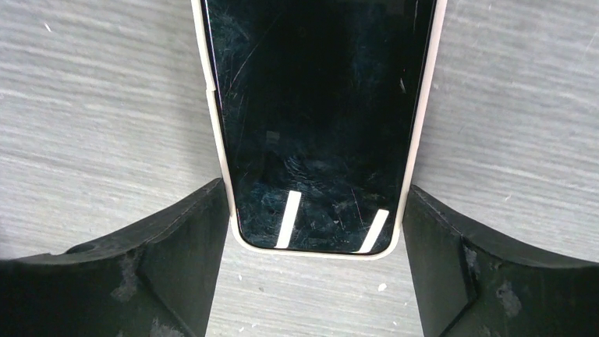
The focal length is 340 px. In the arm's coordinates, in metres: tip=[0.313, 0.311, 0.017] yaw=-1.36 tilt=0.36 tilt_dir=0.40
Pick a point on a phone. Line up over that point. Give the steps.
Phone: at (319, 30)
Going straight down, the gripper lands at: (315, 189)
Offset right in the picture: about 0.003 m
Offset up in the picture: about 0.071 m
Picture right, in the arm's axes = (cos(yaw), sin(yaw)) = (cos(-1.36), sin(-1.36)) = (0.209, -0.978)
Picture up, in the arm's axes = (-sin(yaw), cos(yaw)) = (0.978, 0.209)
Move = offset right * picture right + offset up * picture up = 0.003 * (0.209, -0.978) + 0.071 * (0.978, 0.209) = (0.070, 0.012) m
Target = tip + move = (0.313, 0.311) + (0.070, 0.012) = (0.383, 0.323) m
Length of the move = sqrt(0.070^2 + 0.012^2) = 0.071 m
Lined up before the move (within 0.02 m)? 0.071 >= 0.02, so no
